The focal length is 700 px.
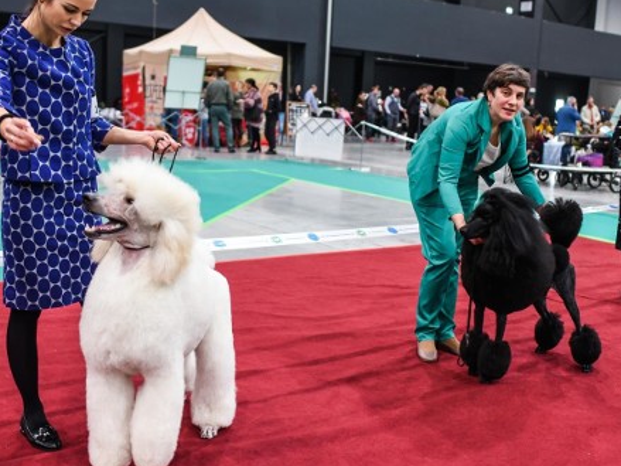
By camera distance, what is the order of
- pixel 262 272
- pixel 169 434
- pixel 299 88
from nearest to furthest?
pixel 169 434 → pixel 262 272 → pixel 299 88

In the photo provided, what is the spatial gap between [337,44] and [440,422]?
18.0 metres

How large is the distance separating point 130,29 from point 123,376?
18.4 metres

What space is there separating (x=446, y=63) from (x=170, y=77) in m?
15.3

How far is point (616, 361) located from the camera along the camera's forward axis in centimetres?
363

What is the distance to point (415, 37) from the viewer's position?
70.3ft

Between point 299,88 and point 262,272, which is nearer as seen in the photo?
point 262,272

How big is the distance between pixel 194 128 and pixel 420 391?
12.6 metres

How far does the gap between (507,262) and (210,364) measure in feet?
4.10

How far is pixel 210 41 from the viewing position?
49.4 feet

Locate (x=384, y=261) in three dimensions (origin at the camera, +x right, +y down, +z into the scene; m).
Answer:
(0.60, 0.23, 5.72)

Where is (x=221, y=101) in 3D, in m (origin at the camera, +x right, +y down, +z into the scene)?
(-1.76, -2.62, 14.05)

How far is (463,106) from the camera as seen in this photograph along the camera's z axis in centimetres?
329

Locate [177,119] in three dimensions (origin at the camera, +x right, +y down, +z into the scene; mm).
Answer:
(-2816, -2408, 15091)

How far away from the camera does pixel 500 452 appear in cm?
260

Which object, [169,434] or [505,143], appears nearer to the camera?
[169,434]

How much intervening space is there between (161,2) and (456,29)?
32.1 ft

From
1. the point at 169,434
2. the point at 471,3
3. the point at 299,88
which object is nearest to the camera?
the point at 169,434

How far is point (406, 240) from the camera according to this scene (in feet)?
22.2

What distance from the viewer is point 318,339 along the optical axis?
3.79 meters

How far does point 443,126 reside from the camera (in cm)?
338

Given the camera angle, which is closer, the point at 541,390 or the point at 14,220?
the point at 14,220

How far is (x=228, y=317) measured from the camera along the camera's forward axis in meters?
2.55
